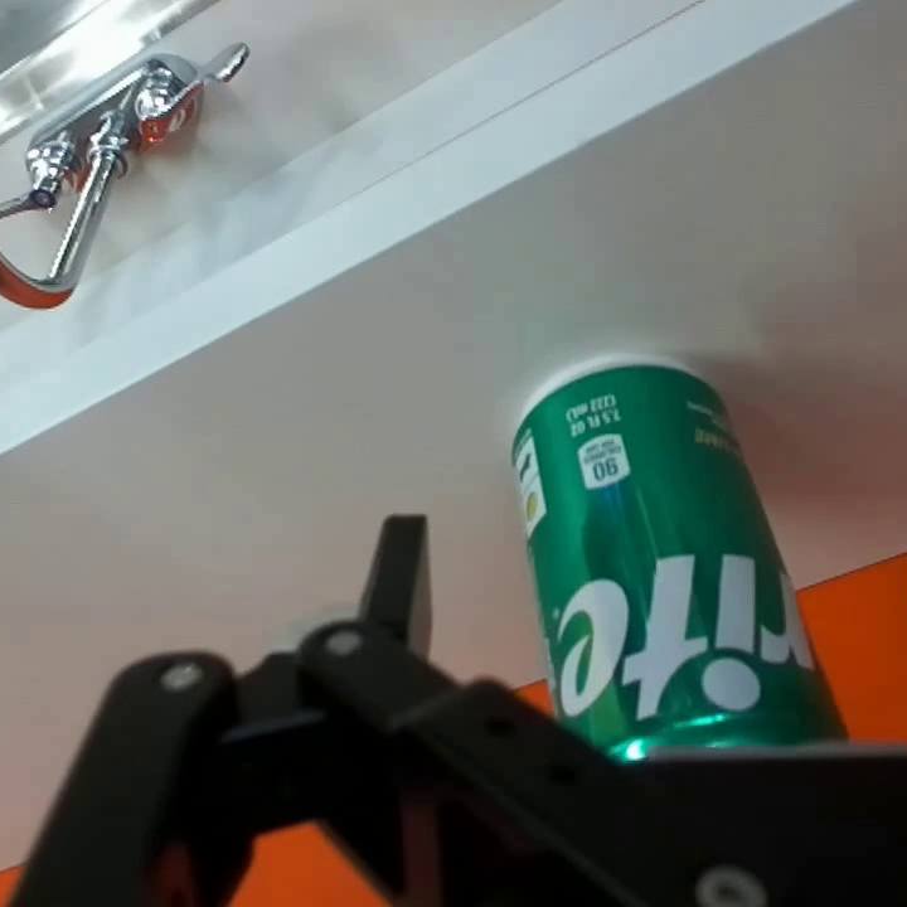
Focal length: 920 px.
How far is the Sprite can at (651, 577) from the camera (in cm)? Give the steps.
True size ~ 5.2 cm
Edge pixels: (540, 619), (772, 533)
Size in pixels = sqrt((772 - 540)**2 + (619 - 533)**2) = 247 px
Depth = focal length * true size / size in pixels = 920 * 5.2 / 247 = 19.4 cm
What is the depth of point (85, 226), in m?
0.597
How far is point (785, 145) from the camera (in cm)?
18.3
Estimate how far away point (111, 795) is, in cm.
8.8
